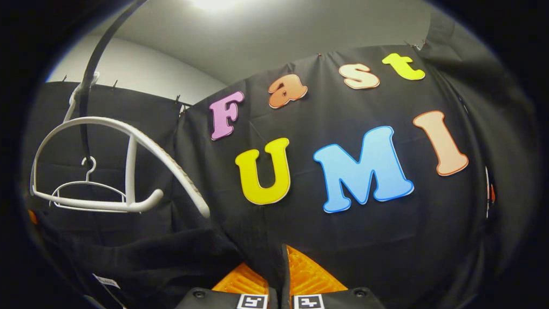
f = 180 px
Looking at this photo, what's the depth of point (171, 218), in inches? approximately 34.5 inches
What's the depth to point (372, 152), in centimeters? approximately 57.3 centimeters
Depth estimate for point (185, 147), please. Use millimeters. approximately 1053 millimeters
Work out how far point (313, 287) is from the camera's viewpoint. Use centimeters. approximately 6.7 centimeters
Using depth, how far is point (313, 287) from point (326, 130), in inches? approximately 27.3 inches
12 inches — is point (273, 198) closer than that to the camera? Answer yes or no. no
